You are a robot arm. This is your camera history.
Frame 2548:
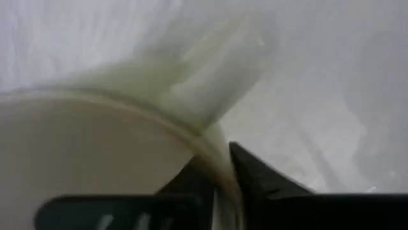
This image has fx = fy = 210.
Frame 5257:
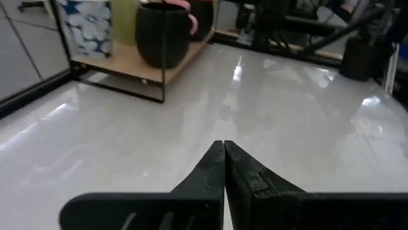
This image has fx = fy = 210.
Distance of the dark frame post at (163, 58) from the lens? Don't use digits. Thirty-five centimetres.
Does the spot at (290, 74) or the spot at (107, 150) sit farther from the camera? The spot at (290, 74).
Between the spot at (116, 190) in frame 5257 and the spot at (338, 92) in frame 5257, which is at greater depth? The spot at (338, 92) in frame 5257.
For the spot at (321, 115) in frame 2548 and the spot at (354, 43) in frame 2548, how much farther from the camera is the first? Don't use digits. Three centimetres.
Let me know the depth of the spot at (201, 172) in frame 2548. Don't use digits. Seven centimetres.
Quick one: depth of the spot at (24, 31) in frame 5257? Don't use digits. Two hundred eighty centimetres.
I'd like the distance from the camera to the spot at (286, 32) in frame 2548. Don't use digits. Fifteen centimetres.
